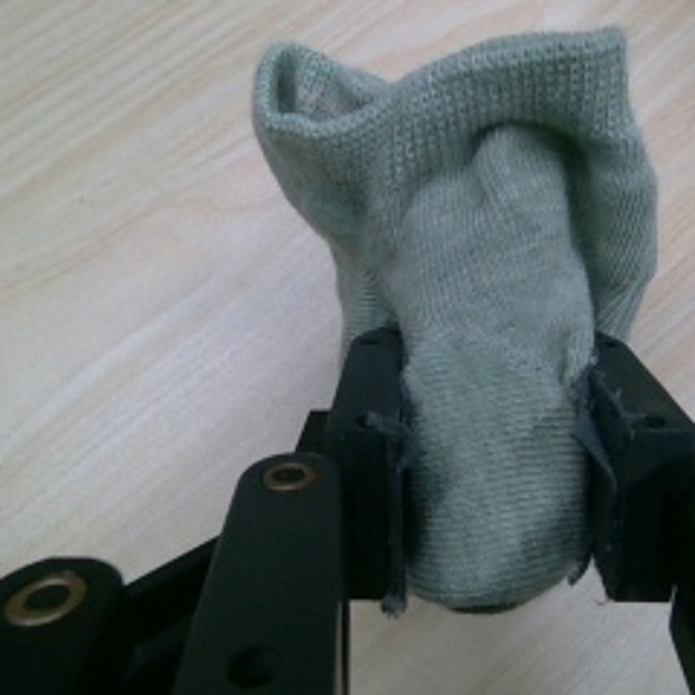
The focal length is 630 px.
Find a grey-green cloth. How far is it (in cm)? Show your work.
Position in the image: (464, 172)
Edge pixels: (435, 61), (546, 585)
Apparent span = sqrt((546 - 435)^2 + (585 - 61)^2) = 536 px
Physical span: about 7.5 cm
Distance from the camera = focal length * physical span / apparent span = 630 * 7.5 / 536 = 8.8 cm
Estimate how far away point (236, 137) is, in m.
0.185
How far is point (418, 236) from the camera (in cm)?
9.8
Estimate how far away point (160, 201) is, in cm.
18.0
